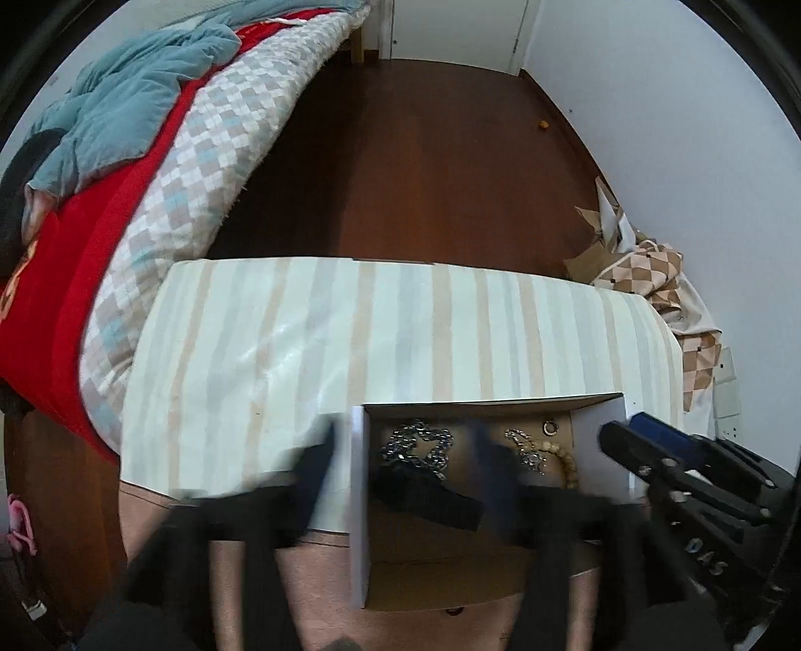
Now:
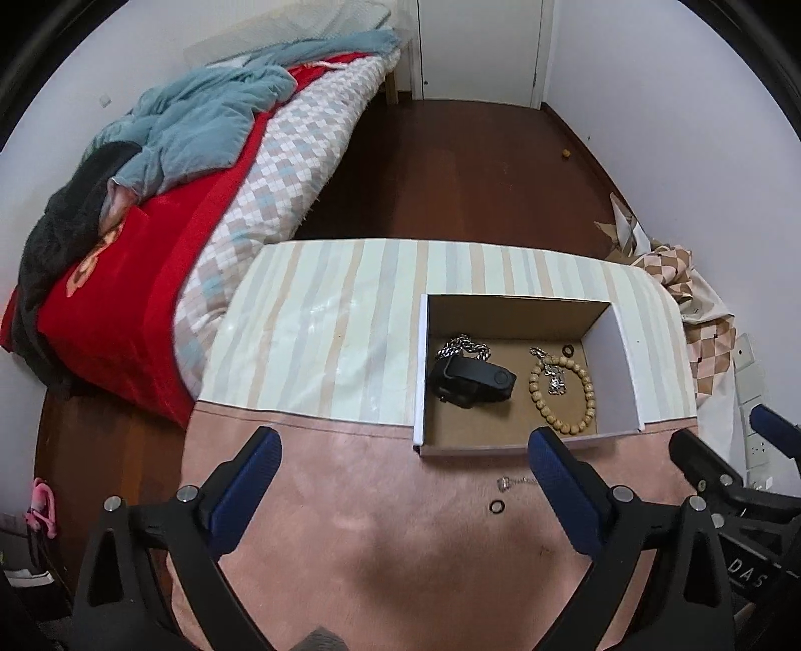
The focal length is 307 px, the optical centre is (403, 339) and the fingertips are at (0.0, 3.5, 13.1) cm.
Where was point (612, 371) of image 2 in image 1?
[606, 472]
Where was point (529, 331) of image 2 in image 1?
[506, 411]
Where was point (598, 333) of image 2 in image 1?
[595, 417]
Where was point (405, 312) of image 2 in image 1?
[340, 382]
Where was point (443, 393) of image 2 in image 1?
[392, 501]
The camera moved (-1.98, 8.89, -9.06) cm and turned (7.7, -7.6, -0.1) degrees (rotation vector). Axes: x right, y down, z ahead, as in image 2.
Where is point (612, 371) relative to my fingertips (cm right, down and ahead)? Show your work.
Match in image 1: (606, 472)
Lens distortion: too large to triangulate
Depth ~ 22.7 cm
Right of the camera ~ 18.7 cm
Down from the camera ~ 2.8 cm
From the fingertips = (right, down, depth) - fingertips = (18.7, 2.8, 22.7) - (0.0, 3.5, 13.1) = (18.7, -0.7, 9.6) cm
Between the fingers? no
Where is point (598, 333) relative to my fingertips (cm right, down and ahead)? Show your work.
Match in image 1: (595, 417)
Lens distortion: too large to triangulate
Depth ~ 25.2 cm
Right of the camera ~ 18.8 cm
Down from the camera ~ -0.6 cm
From the fingertips = (right, down, depth) - fingertips = (18.8, -0.6, 25.2) - (0.0, 3.5, 13.1) = (18.8, -4.1, 12.1) cm
Between the fingers? no
